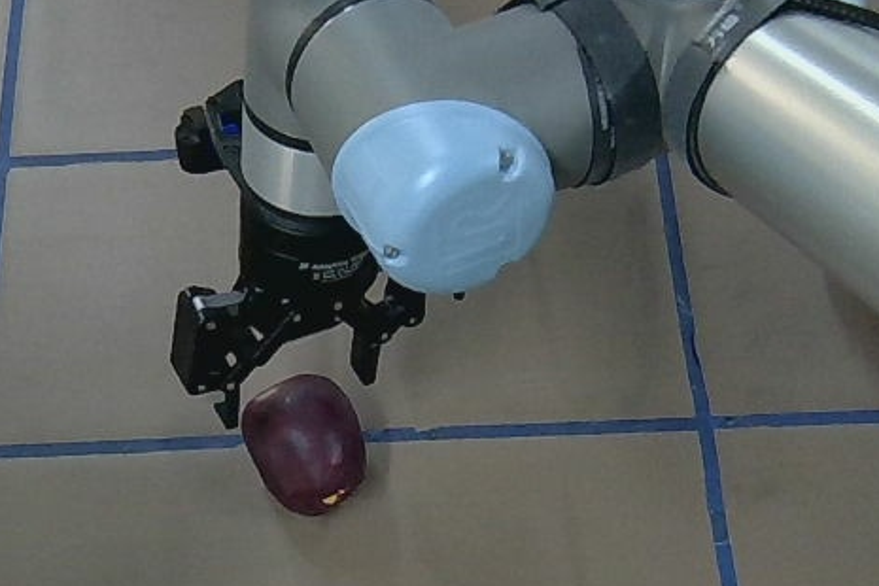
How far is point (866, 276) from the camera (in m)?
0.425
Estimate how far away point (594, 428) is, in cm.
87.4
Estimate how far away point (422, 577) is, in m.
0.838
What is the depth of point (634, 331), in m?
0.903
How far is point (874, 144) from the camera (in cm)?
41.6
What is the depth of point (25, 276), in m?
0.949
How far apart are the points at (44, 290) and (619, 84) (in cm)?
53.5
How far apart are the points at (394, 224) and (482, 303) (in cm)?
43.7
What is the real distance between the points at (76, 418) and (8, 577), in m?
0.119
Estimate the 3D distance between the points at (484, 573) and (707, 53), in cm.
41.8
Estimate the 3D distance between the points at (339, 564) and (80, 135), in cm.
39.5
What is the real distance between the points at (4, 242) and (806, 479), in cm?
58.1
